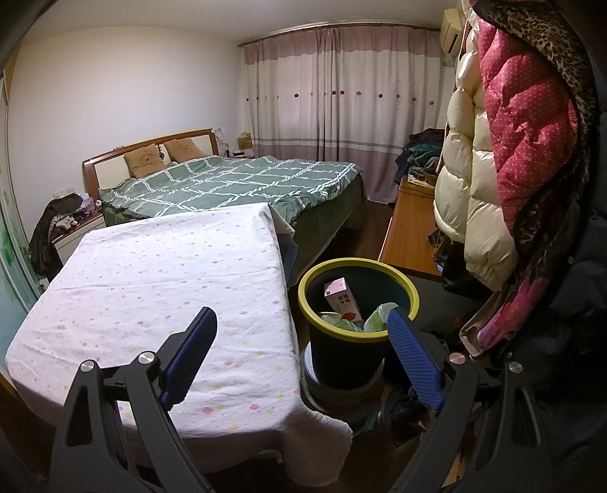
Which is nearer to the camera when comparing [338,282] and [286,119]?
[338,282]

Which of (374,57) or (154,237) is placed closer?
(154,237)

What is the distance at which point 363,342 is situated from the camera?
1.097 ft

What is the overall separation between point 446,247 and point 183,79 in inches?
134.42

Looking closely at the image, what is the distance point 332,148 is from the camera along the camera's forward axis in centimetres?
296.4

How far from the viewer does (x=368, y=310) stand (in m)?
0.545

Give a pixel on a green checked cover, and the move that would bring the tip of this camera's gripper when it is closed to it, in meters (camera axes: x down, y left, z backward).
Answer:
[235,182], offset (-0.545, 0.509, -1.583)

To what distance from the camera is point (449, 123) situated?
1.124 feet

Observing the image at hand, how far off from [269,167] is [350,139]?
52.61 inches

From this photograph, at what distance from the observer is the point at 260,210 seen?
61.2 cm

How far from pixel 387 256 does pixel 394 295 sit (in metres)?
0.321

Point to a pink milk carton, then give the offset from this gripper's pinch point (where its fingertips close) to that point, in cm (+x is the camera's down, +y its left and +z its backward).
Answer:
(340, 300), offset (7.7, -8.6, -36.9)

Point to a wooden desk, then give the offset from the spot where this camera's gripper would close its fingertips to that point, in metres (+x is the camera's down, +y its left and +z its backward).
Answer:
(408, 228), offset (-0.127, -0.483, -0.846)

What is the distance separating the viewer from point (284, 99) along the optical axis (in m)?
2.910

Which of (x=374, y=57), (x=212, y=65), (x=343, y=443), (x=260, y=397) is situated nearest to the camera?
(x=260, y=397)

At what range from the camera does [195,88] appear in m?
2.434

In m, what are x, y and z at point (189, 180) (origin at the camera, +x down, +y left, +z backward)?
(-0.635, 1.041, -1.941)

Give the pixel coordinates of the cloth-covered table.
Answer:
(159, 273)

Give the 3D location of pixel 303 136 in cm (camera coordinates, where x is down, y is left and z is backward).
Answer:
(-159.5, -3.5, -306.1)

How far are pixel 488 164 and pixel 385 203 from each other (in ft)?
9.216

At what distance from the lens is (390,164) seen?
106.23 inches
